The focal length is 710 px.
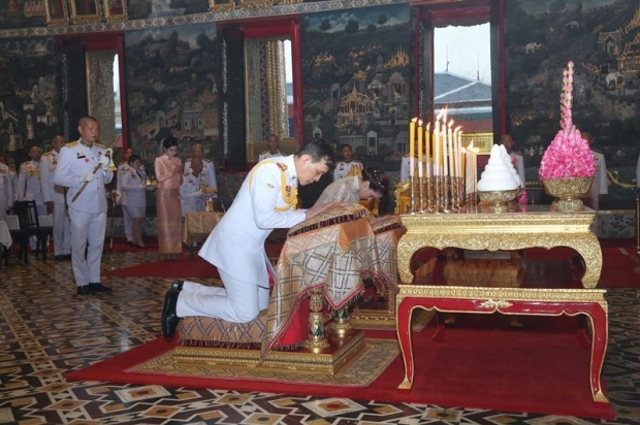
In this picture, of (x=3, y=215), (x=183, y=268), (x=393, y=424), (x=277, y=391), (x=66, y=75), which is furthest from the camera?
(x=66, y=75)

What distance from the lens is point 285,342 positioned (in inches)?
188

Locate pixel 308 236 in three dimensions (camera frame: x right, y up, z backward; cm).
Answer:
(-8, -16, -459)

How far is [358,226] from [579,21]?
1057 centimetres

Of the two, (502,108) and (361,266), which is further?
(502,108)

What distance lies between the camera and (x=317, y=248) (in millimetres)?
4566

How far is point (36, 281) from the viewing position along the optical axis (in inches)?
394

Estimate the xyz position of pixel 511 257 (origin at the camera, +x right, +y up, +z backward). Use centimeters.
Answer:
(160, -37, -589)

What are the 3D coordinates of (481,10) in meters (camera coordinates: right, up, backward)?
(3.29, 4.11, -14.40)

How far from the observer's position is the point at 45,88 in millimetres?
17156

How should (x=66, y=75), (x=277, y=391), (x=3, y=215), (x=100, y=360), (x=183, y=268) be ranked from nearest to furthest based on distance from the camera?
(x=277, y=391) → (x=100, y=360) → (x=183, y=268) → (x=3, y=215) → (x=66, y=75)

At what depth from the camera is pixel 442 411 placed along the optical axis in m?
3.94

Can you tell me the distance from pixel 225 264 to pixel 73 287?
5060mm

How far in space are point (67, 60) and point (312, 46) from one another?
6.22m

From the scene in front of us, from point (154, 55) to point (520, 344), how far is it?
13288 mm

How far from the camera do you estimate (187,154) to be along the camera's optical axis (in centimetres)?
1641

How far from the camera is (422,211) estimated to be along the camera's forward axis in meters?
4.36

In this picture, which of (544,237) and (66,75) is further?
(66,75)

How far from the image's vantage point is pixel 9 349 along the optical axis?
231 inches

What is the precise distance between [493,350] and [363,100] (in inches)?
412

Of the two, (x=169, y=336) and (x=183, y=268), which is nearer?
(x=169, y=336)

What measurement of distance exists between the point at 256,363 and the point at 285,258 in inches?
33.0

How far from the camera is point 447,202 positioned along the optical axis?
4613mm
